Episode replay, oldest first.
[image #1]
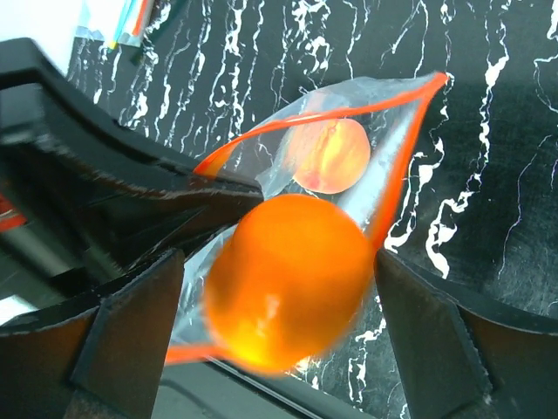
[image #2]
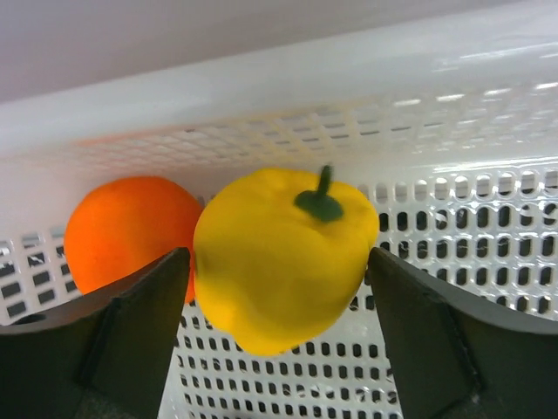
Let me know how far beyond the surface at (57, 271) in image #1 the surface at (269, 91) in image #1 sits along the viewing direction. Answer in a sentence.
The distance from the camera to the surface at (269, 91) in image #1 minus the distance to the surface at (57, 271) in image #1 comes out to 32.0 centimetres.
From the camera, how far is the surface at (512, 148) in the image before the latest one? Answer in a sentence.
The range from the camera to the surface at (512, 148) in the image before the latest one is 30.4 centimetres.
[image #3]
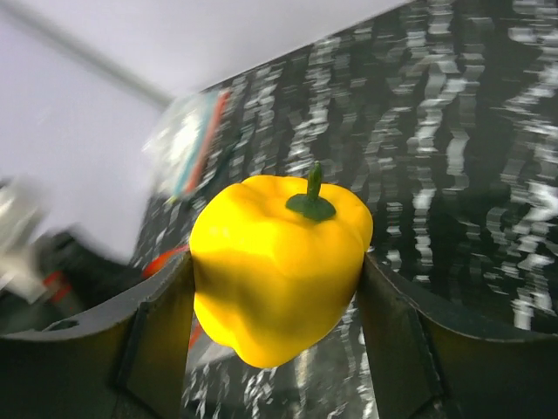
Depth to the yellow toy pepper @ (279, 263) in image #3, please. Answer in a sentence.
Measured from the camera, the yellow toy pepper @ (279, 263) in image #3 is 12.0 centimetres away.
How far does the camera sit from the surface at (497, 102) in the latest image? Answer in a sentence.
Relative to the camera, the surface at (497, 102) in the latest image sits at a depth of 40.7 centimetres.
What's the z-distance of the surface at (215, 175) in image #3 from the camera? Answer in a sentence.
The distance between the lens and the surface at (215, 175) in image #3 is 74.4 centimetres.
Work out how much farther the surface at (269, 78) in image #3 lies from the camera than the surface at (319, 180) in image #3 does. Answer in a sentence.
How much farther the surface at (269, 78) in image #3 is than the surface at (319, 180) in image #3 from the camera: 59.0 centimetres.
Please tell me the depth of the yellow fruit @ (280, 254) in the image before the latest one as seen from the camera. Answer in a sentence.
The yellow fruit @ (280, 254) in the image before the latest one appears at a camera distance of 12.8 centimetres.
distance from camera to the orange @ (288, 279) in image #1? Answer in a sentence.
Relative to the camera, the orange @ (288, 279) in image #1 sits at a depth of 12.8 centimetres.
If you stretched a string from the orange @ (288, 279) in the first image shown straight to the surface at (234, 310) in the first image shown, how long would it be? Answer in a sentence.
Going straight from the orange @ (288, 279) in the first image shown to the surface at (234, 310) in the first image shown covers 2.6 centimetres.
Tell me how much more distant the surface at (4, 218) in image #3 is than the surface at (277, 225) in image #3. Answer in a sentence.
The surface at (4, 218) in image #3 is farther from the camera than the surface at (277, 225) in image #3 by 8.7 centimetres.
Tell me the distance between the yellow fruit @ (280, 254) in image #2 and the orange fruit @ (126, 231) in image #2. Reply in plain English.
Straight-line distance, the yellow fruit @ (280, 254) in image #2 to the orange fruit @ (126, 231) in image #2: 7.5 centimetres.
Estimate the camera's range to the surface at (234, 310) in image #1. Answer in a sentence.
The range from the camera to the surface at (234, 310) in image #1 is 13.6 centimetres.
